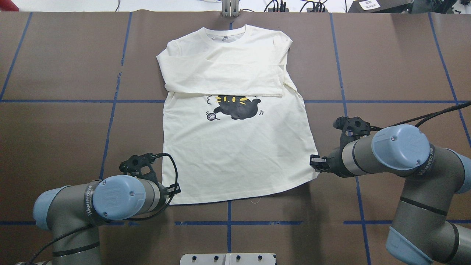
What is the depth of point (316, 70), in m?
0.95
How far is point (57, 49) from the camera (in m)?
0.97
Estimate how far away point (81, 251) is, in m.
0.45
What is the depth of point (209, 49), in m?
0.96
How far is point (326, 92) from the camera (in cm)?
91.9
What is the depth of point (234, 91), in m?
0.91
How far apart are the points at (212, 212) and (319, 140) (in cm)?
41.8
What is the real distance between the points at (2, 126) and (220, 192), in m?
0.76
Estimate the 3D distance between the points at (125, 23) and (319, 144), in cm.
87.1
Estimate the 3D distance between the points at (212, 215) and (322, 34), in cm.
78.8
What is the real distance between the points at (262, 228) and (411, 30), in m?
0.96
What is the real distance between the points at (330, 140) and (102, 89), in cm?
80.7
